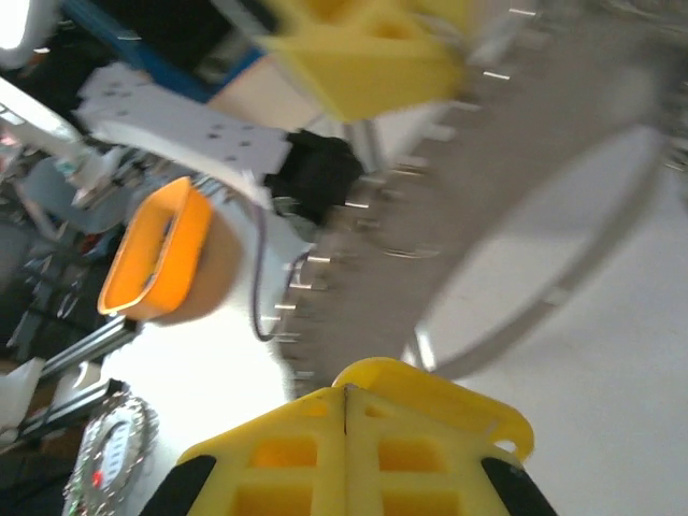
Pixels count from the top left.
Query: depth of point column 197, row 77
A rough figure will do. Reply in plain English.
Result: From the viewpoint of this photo, point column 197, row 77 is 143 millimeters away.
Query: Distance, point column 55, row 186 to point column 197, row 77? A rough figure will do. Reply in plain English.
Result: Measured point to point, point column 55, row 186 and point column 197, row 77 are 1540 millimeters apart.
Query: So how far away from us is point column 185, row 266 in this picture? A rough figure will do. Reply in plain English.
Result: Seen from the camera, point column 185, row 266 lies at a depth of 660 millimeters.
